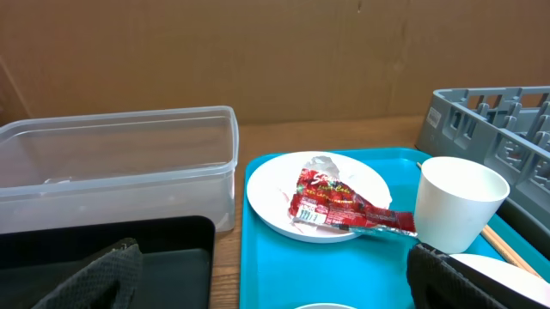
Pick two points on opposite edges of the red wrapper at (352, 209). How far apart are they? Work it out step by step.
True span ≈ 12.8 cm
Edge pixels: (297, 191), (415, 230)
Span in the image = sqrt((415 - 297)^2 + (230 - 191)^2) = 124 px
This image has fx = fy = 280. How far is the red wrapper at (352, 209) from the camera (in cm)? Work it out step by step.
Depth = focal length * true span / span in the image = 280 * 12.8 / 124 = 28.9 cm
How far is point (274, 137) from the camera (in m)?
0.555
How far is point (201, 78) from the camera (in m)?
0.567
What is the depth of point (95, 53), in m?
0.528
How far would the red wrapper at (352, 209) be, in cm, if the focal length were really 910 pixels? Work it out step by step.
Depth = focal length * true span / span in the image = 910 * 12.8 / 124 = 93.9 cm
